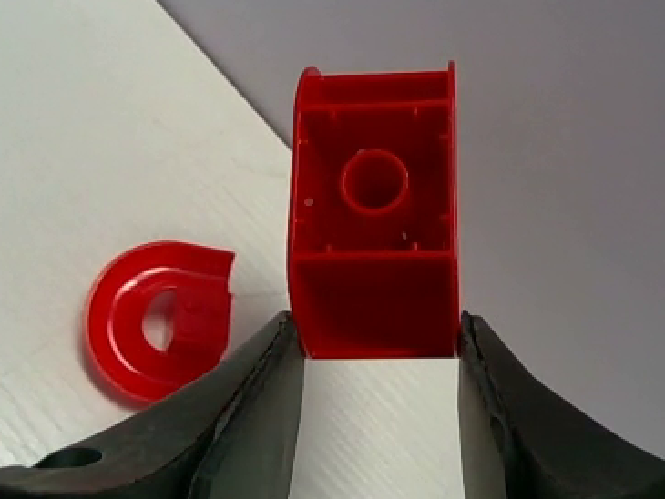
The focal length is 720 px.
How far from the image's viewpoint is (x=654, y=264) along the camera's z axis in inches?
7.89

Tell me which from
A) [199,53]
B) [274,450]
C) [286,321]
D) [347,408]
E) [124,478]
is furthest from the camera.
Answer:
[199,53]

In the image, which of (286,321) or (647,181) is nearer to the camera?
(286,321)

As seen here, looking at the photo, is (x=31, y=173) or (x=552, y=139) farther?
(x=31, y=173)

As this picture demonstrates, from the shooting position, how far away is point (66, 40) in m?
0.266

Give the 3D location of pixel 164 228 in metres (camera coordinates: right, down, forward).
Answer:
(-0.055, -0.007, 0.243)

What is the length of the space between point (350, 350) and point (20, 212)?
0.130m

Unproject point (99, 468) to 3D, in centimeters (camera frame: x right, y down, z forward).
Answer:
(-2.3, 2.2, 7.4)

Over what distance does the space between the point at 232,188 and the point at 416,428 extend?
10.6cm

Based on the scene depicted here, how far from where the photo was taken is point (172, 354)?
0.212 meters

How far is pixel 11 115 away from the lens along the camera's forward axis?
243mm

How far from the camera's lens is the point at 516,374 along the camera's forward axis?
0.109 metres

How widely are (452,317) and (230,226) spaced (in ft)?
0.426

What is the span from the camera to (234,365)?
11.6 centimetres

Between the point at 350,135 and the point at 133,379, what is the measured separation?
103 mm

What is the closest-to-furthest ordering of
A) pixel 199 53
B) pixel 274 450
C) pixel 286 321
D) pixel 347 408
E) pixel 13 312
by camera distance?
pixel 274 450 → pixel 286 321 → pixel 13 312 → pixel 347 408 → pixel 199 53

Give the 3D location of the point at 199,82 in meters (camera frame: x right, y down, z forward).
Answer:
(-0.050, -0.064, 0.280)

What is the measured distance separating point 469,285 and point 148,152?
4.80 inches

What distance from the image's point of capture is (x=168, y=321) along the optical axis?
223mm

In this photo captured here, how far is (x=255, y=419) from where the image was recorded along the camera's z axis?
0.340 feet

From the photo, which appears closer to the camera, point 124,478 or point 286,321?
point 124,478

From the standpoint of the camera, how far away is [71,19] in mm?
272

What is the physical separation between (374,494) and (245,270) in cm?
8.5
